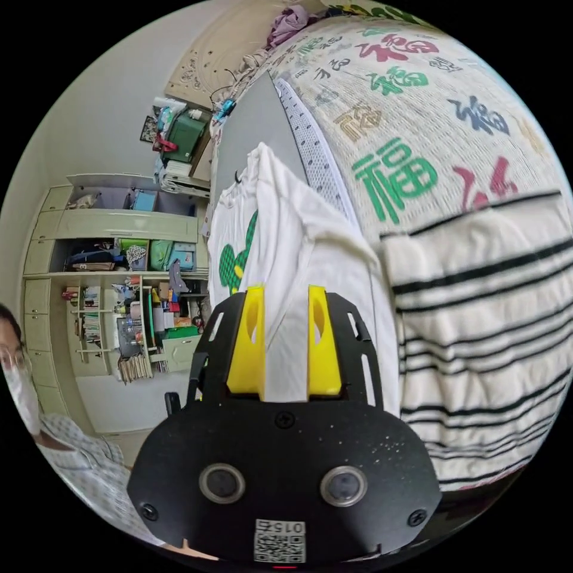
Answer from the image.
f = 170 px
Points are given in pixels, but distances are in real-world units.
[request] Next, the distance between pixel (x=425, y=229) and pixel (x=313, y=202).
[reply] 16.4 centimeters
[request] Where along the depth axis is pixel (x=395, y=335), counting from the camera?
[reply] 16.8 centimeters
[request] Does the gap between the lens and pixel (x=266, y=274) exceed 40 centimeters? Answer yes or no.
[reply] no
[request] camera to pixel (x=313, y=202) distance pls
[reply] 23.6 centimeters
